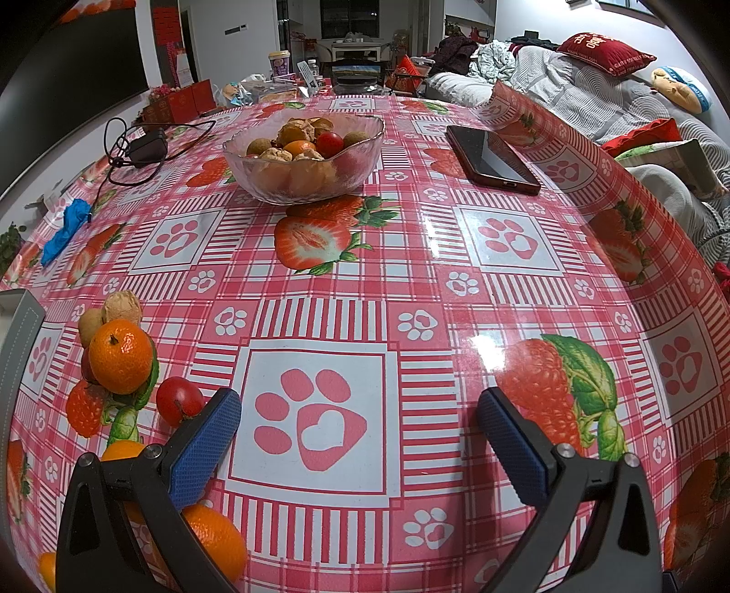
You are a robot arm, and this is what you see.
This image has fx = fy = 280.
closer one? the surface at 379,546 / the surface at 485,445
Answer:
the surface at 379,546
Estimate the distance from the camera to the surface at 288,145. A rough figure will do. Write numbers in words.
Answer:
nineteen centimetres
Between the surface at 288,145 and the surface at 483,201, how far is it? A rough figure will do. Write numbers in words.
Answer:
sixteen centimetres
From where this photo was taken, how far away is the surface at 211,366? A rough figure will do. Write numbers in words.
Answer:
twelve centimetres
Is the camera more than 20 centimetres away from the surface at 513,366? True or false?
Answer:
false
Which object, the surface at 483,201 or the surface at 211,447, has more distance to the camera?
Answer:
the surface at 483,201
